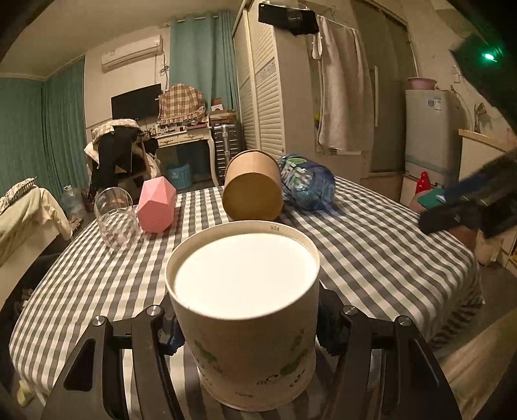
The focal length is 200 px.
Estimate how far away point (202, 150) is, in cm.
235.7
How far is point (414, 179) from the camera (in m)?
1.278
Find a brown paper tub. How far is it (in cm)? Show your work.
Position in the image: (252, 194)
Edges: (224, 184), (280, 185)
Size in the image = √((280 - 224)² + (185 - 184)²) = 56 px
Actual size ≈ 6.5 cm
Depth = focal length × actual size / size in the image = 200 × 6.5 / 56 = 23.2 cm
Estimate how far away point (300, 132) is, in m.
1.091
